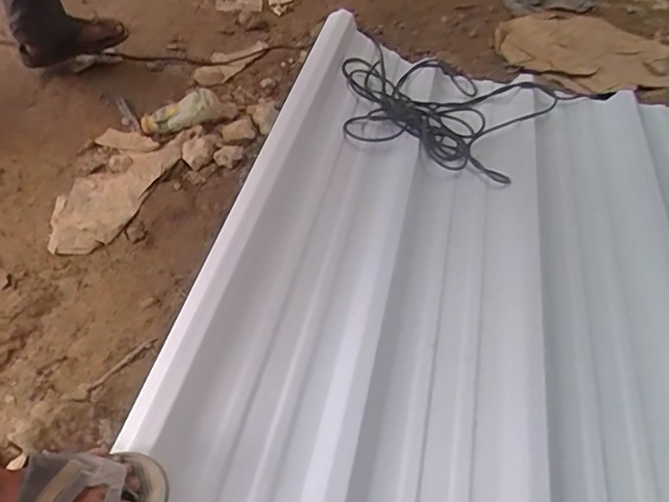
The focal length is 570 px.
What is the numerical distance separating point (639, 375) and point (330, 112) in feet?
3.640

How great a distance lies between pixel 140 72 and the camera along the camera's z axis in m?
1.479

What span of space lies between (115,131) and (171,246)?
39.1 cm

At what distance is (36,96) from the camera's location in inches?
53.90

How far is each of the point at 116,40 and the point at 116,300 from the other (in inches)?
30.01

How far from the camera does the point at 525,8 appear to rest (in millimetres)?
1911

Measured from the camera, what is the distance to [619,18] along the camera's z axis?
6.909ft

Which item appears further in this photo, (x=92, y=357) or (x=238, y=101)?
(x=238, y=101)

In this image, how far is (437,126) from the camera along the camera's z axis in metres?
1.278

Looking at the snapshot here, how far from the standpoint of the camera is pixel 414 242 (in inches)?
42.60

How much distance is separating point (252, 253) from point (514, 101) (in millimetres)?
722

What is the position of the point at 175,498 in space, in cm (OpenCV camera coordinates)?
(-19.8, 30.9, 71.1)

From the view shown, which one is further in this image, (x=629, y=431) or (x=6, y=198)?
(x=629, y=431)

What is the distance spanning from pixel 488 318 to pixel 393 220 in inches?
11.65

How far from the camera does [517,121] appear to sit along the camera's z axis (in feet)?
4.385

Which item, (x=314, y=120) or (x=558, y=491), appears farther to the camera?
(x=558, y=491)

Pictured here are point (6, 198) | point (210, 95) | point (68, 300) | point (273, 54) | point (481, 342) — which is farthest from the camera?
point (273, 54)

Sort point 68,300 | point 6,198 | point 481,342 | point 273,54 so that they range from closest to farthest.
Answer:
1. point 481,342
2. point 68,300
3. point 6,198
4. point 273,54

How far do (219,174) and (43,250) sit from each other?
0.382 m

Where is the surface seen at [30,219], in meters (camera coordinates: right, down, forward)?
(-0.593, -0.062, 1.111)

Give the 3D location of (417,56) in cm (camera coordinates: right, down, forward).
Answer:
(23.9, -55.9, 163.7)

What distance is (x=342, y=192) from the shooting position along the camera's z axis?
1.217m

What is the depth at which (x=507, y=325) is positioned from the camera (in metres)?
0.897
